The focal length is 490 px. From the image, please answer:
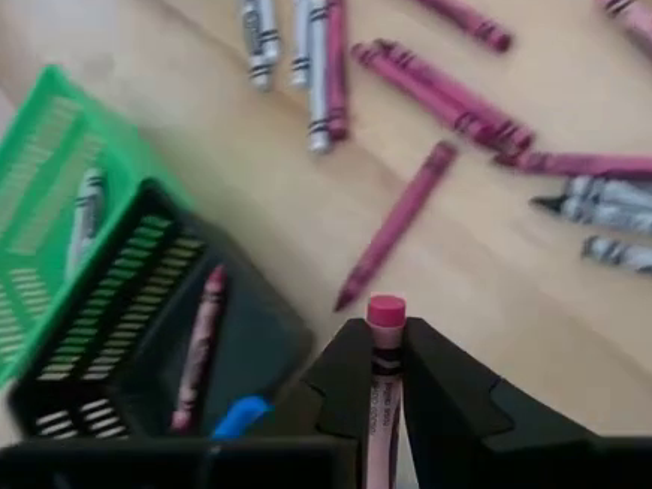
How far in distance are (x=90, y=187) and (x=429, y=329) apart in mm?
287

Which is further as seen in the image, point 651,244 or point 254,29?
point 254,29

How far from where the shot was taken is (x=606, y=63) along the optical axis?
0.188 metres

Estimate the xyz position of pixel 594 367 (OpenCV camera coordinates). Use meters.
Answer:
(0.101, 0.046, 0.177)

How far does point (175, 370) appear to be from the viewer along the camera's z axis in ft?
0.903

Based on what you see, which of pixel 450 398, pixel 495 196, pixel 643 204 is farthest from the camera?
pixel 495 196

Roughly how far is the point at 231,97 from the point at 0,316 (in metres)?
0.193

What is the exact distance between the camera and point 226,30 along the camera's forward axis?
11.49 inches

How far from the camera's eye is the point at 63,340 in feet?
0.843

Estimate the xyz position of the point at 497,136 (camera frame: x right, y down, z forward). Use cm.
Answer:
(7.2, -4.5, 20.2)

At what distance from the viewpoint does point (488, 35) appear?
8.23 inches

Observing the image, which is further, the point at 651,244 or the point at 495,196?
the point at 495,196

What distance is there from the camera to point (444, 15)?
223 millimetres

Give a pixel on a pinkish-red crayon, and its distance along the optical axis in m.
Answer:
(385, 355), 0.103 m

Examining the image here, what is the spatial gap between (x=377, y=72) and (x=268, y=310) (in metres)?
0.126

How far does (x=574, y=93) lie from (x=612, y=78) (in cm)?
1.4

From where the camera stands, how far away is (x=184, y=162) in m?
0.295

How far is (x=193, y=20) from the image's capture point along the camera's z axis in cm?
30.7
